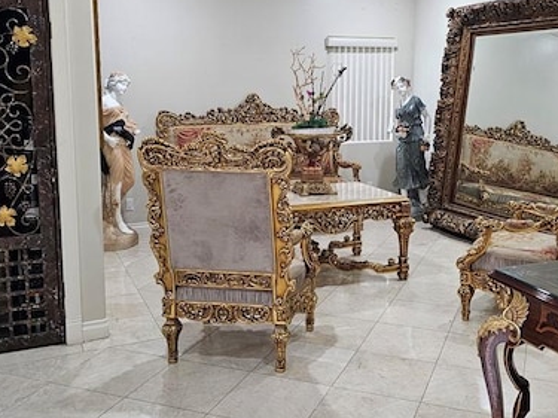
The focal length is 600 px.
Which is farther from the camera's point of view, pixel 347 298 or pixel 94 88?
pixel 347 298

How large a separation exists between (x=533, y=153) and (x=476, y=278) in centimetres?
195

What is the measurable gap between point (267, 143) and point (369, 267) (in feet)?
6.72

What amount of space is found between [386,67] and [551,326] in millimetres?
5108

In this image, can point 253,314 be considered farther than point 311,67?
No

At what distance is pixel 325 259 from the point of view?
4525 mm

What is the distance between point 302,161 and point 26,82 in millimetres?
2026

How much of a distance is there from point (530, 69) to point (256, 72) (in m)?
2.65

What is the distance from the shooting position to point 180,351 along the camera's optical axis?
11.0ft

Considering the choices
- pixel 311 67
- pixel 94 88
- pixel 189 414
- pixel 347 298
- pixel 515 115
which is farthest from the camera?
pixel 311 67

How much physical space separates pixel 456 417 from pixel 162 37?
4.38 metres

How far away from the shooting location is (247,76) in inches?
237

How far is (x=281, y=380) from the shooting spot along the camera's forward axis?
9.88ft

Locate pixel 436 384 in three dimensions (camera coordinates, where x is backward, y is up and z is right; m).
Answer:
(-2.92, -0.85, 0.77)

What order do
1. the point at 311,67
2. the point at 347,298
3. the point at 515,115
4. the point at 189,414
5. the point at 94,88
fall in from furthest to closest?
the point at 311,67 → the point at 515,115 → the point at 347,298 → the point at 94,88 → the point at 189,414

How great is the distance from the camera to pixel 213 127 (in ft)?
19.2

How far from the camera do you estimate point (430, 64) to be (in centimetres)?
630

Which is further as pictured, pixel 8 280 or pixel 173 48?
pixel 173 48

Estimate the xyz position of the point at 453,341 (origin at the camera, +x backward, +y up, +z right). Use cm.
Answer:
(-339, -75, 100)

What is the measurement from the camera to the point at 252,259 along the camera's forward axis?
2.95 m

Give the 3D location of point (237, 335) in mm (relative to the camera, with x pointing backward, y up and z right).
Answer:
(-3550, -730, -235)

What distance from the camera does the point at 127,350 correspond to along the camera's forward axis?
11.1ft

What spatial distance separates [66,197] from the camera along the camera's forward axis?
327cm
